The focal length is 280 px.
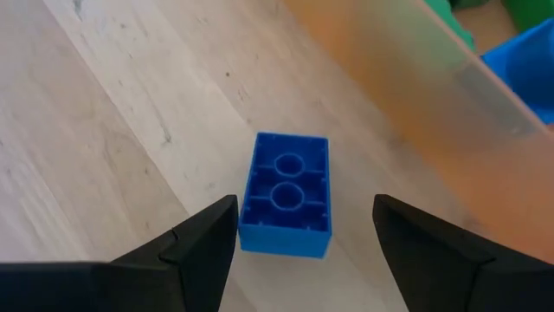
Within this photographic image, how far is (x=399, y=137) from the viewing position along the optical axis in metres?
0.130

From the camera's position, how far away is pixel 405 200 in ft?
0.410

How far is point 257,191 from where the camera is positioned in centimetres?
10.7

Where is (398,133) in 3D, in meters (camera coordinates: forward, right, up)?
(0.129, 0.056, 0.011)

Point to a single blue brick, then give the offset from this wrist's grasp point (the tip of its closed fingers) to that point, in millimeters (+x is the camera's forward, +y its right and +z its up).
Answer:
(286, 195), offset (-4, -8, 4)

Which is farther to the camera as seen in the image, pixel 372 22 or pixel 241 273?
pixel 241 273

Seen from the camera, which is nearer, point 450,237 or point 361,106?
point 450,237

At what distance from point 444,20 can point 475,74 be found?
0.154 ft

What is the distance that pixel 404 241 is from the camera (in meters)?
0.084

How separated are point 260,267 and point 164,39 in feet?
0.399

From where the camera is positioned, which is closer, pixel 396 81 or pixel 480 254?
pixel 480 254

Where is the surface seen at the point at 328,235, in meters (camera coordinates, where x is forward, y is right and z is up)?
(0.096, 0.017, -0.027)

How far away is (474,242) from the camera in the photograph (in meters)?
0.066

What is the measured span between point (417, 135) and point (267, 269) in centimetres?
8.6

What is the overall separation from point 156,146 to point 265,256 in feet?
0.237

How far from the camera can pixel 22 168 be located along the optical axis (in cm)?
13.4

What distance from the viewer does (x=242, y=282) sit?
0.399ft

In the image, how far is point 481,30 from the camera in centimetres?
13.5
